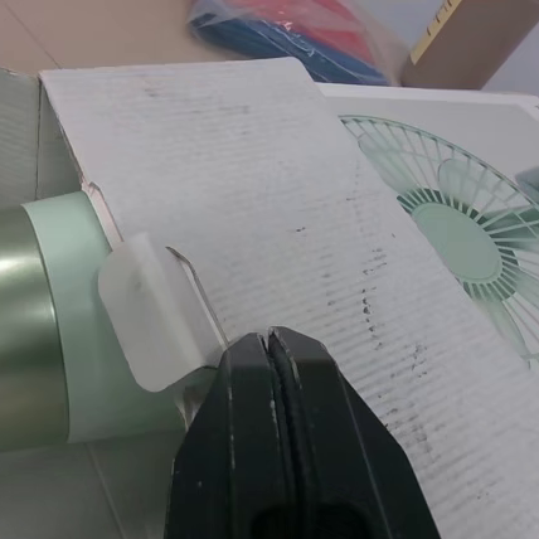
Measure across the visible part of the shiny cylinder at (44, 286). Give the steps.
True size ≈ 5.4 cm
Edge pixels: (35, 201), (61, 444)
Size in pixels = √((61 - 35)² + (444 - 201)²) = 244 px
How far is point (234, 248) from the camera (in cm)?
10.8
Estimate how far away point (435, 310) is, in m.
0.118
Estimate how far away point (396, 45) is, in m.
0.492
